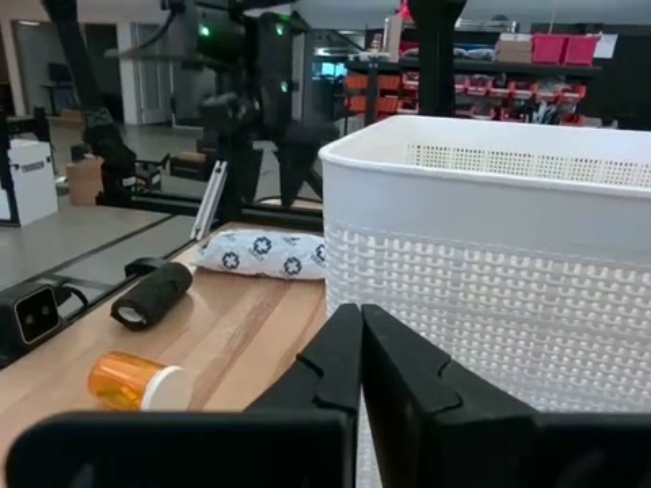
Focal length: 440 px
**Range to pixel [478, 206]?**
The photo places pixel [478, 206] at a depth of 138 millimetres.

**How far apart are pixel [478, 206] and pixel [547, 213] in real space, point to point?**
The segment joining pixel [478, 206] and pixel [547, 213] has a length of 20 millimetres.

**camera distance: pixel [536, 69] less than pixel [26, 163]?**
Yep

